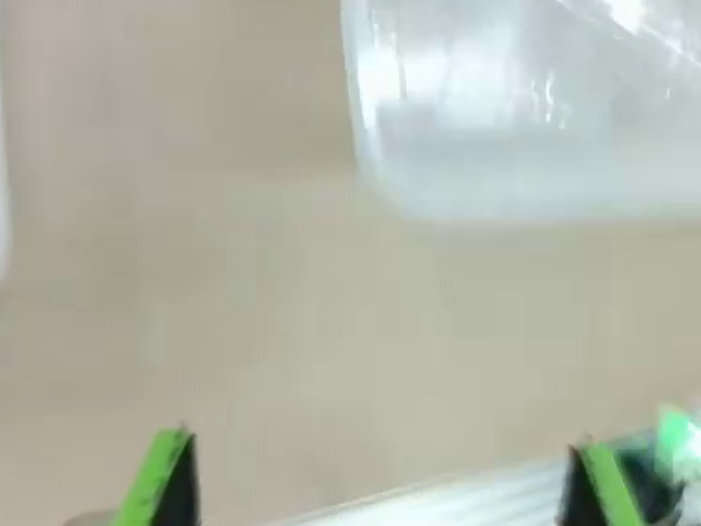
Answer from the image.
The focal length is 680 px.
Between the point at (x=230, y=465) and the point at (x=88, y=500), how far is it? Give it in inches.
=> 5 inches
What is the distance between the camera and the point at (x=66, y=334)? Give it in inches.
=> 18 inches
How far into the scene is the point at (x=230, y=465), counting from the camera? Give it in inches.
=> 21 inches
